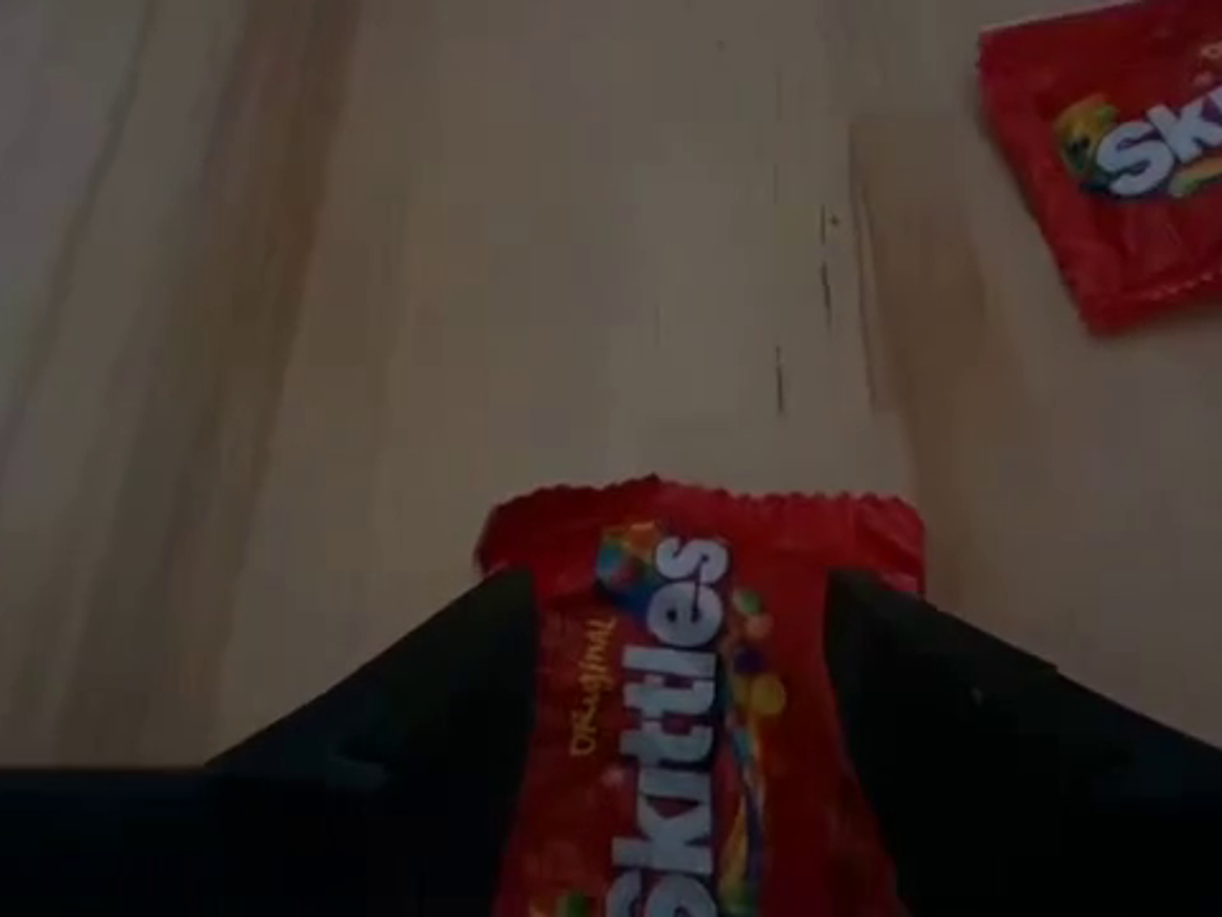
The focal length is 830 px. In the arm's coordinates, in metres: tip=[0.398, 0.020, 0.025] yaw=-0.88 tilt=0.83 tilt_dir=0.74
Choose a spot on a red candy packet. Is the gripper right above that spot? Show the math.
Red candy packet: at (693, 813)
Where the gripper would land: (691, 631)
Gap right in the image ≈ -0.001 m
Gap up in the image ≈ -0.024 m
Image right, in the arm's axes = (cos(yaw), sin(yaw)) = (cos(-0.88), sin(-0.88)) = (0.637, -0.771)
Image up, in the arm's axes = (-sin(yaw), cos(yaw)) = (0.771, 0.637)
Move = gap right × image right + gap up × image up = -0.001 × (0.637, -0.771) + (-0.024) × (0.771, 0.637) = (-0.019, -0.015) m
New position = tip + move = (0.398, 0.020) + (-0.019, -0.015) = (0.379, 0.005) m
Distance to move = √((-0.019)² + (-0.015)²) = 0.024 m
Lined up (within 0.02 m)? 0.024 ≥ 0.02, so no
